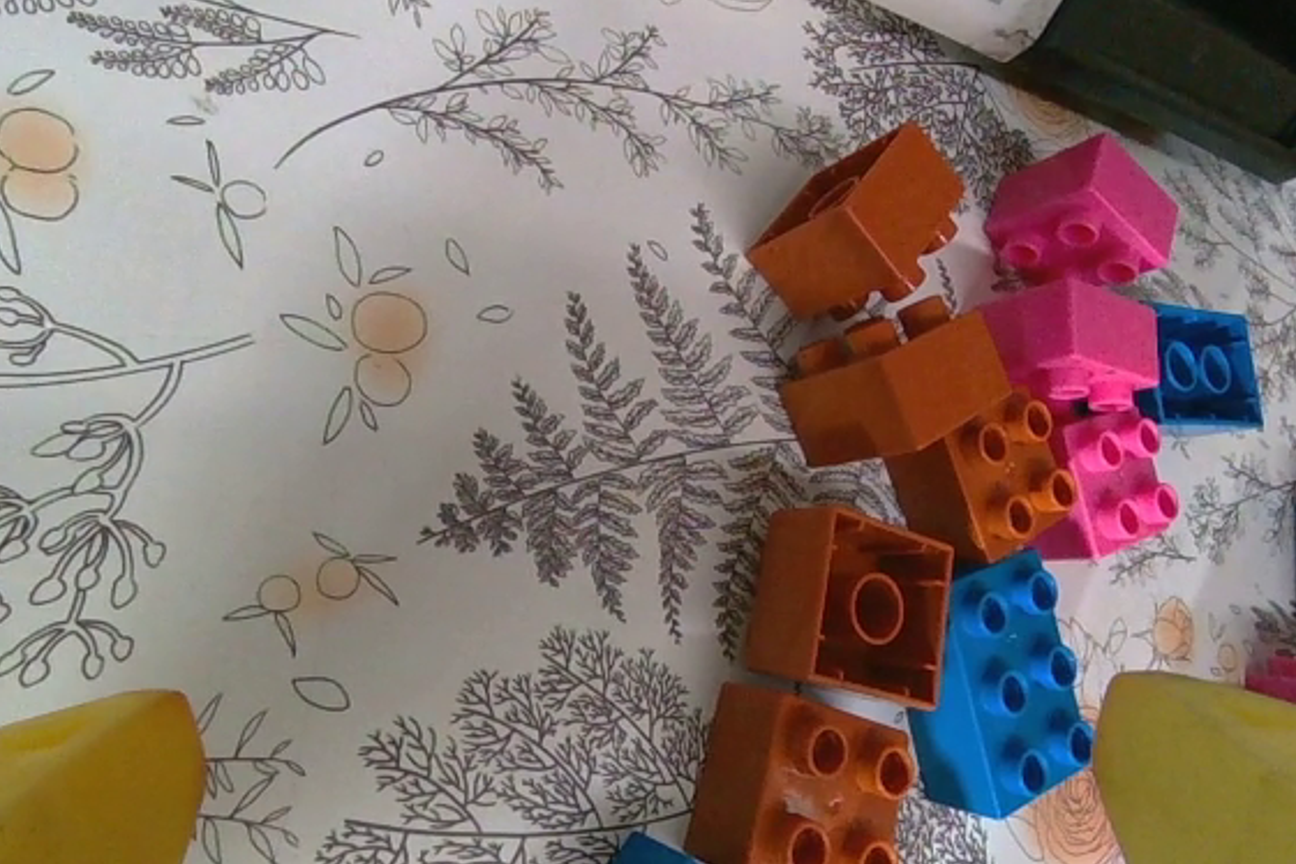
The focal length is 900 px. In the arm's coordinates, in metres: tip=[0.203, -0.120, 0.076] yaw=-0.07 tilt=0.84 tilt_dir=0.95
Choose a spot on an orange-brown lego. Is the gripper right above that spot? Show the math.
Orange-brown lego: pixel (802, 779)
Going straight down, the gripper lands at: (447, 687)
Gap right in the picture ≈ 0.058 m
Gap up in the picture ≈ -0.017 m
Picture right, in the arm's axes = (cos(yaw), sin(yaw)) = (cos(-0.07), sin(-0.07)) = (0.998, -0.070)
Picture up, in the arm's axes = (-sin(yaw), cos(yaw)) = (0.070, 0.998)
Move = gap right × picture right + gap up × picture up = 0.058 × (0.998, -0.070) + (-0.017) × (0.070, 0.998) = (0.057, -0.021) m
Target = tip + move = (0.203, -0.120) + (0.057, -0.021) = (0.260, -0.141) m
Distance to move = √(0.057² + (-0.021)²) = 0.061 m
Lined up (within 0.02 m)? 0.061 ≥ 0.02, so no
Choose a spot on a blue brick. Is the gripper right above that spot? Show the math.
Blue brick: pixel (1003, 738)
Going straight down, the gripper lands at: (447, 687)
Gap right in the picture ≈ 0.110 m
Gap up in the picture ≈ -0.014 m
Picture right, in the arm's axes = (cos(yaw), sin(yaw)) = (cos(-0.07), sin(-0.07)) = (0.998, -0.070)
Picture up, in the arm's axes = (-sin(yaw), cos(yaw)) = (0.070, 0.998)
Move = gap right × picture right + gap up × picture up = 0.110 × (0.998, -0.070) + (-0.014) × (0.070, 0.998) = (0.109, -0.022) m
Target = tip + move = (0.203, -0.120) + (0.109, -0.022) = (0.312, -0.142) m
Distance to move = √(0.109² + (-0.022)²) = 0.111 m
Lined up (within 0.02 m)? 0.111 ≥ 0.02, so no
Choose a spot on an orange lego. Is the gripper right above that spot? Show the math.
Orange lego: pixel (848, 236)
Going straight down, the gripper lands at: (447, 687)
Gap right in the picture ≈ 0.067 m
Gap up in the picture ≈ 0.081 m
Picture right, in the arm's axes = (cos(yaw), sin(yaw)) = (cos(-0.07), sin(-0.07)) = (0.998, -0.070)
Picture up, in the arm's axes = (-sin(yaw), cos(yaw)) = (0.070, 0.998)
Move = gap right × picture right + gap up × picture up = 0.067 × (0.998, -0.070) + 0.081 × (0.070, 0.998) = (0.073, 0.076) m
Target = tip + move = (0.203, -0.120) + (0.073, 0.076) = (0.276, -0.044) m
Distance to move = √(0.073² + 0.076²) = 0.105 m
Lined up (within 0.02 m)? 0.105 ≥ 0.02, so no
